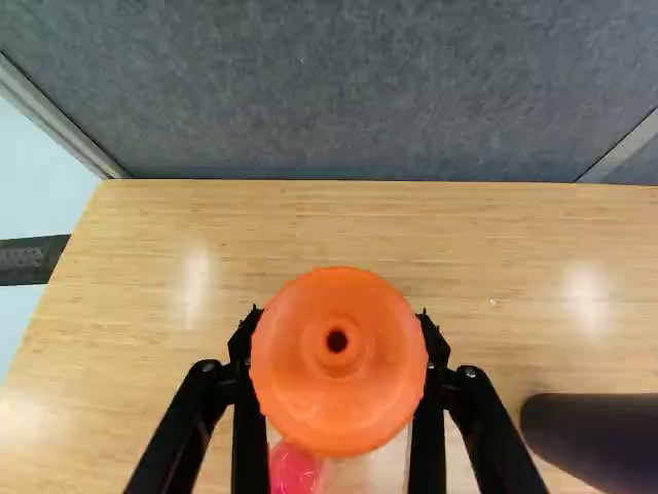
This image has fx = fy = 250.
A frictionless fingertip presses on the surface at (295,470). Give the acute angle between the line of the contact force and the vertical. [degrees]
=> 24 deg.
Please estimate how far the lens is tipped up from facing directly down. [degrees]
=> 27 deg.
